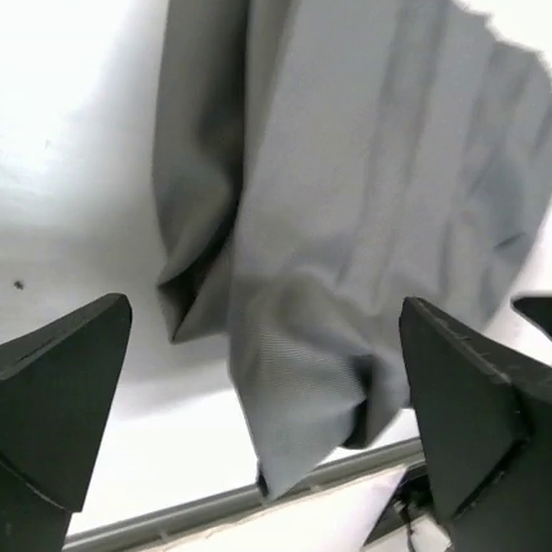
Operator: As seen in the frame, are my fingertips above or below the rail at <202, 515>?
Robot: The fingertips appear above the rail at <202, 515> in the frame.
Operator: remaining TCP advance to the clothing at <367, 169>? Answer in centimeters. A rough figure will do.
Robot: The clothing at <367, 169>: 8 centimeters.
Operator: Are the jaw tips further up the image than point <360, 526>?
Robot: Yes.
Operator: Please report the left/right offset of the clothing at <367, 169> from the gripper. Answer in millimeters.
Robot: Around 41 millimeters to the right.
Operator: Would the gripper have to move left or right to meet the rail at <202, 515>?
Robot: Left for the rail at <202, 515>.
